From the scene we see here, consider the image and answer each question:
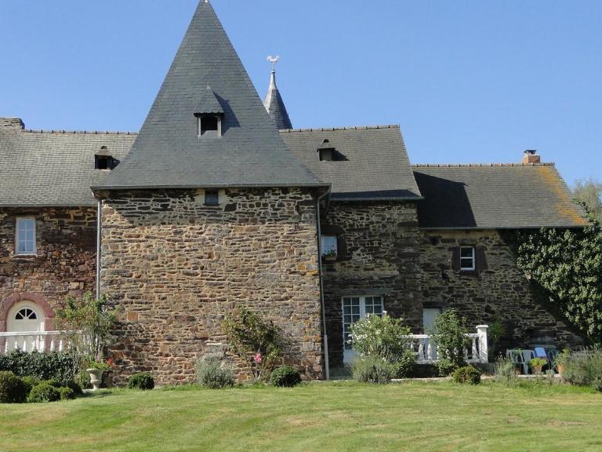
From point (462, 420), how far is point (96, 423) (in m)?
5.70

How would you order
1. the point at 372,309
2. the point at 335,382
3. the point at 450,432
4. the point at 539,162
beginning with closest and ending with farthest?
the point at 450,432, the point at 335,382, the point at 372,309, the point at 539,162

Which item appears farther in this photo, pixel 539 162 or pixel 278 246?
pixel 539 162

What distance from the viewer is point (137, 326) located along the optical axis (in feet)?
60.6

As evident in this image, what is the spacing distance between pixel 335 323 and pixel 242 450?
10838mm

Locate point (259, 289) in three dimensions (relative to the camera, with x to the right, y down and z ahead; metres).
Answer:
(-0.91, 1.39, 18.79)

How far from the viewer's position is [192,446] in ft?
38.1

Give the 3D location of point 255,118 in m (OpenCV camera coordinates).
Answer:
(-1.09, -2.55, 20.30)

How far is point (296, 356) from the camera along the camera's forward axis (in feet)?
60.9

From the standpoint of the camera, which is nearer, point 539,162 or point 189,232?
point 189,232

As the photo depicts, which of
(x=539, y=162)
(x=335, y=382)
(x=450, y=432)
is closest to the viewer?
(x=450, y=432)

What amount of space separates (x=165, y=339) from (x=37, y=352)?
271 centimetres

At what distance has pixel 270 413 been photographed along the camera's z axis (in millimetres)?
13781

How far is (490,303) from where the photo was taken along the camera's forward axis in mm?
23633

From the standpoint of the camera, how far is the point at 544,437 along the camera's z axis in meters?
12.3

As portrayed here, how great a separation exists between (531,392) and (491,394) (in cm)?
101

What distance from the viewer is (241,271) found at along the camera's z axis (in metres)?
18.8

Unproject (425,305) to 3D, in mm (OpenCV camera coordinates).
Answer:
(3391, 2175, 23474)

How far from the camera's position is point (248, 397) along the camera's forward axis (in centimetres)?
1523

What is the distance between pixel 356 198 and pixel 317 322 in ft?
15.9

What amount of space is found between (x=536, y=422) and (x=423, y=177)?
12975 millimetres

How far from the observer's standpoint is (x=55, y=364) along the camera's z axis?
56.6 ft

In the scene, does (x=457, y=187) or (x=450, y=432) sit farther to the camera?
(x=457, y=187)
